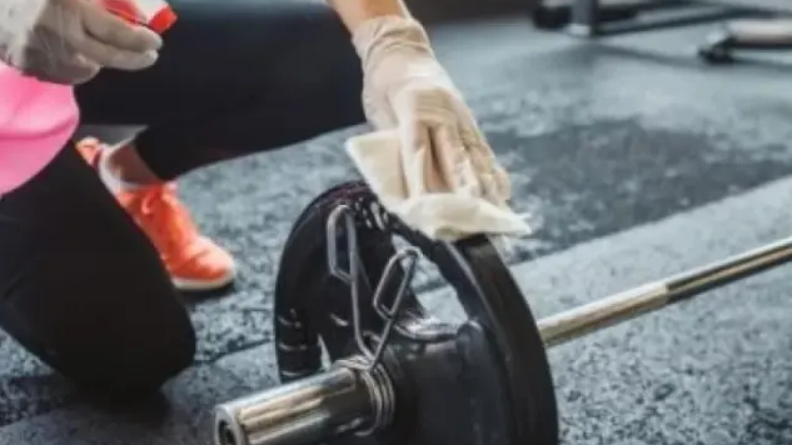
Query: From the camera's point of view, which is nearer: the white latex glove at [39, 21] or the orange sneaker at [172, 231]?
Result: The white latex glove.
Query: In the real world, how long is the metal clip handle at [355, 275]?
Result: 0.11 m.
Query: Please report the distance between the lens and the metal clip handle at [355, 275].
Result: 1.41 m.
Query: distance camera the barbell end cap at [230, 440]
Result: 1.35 m.
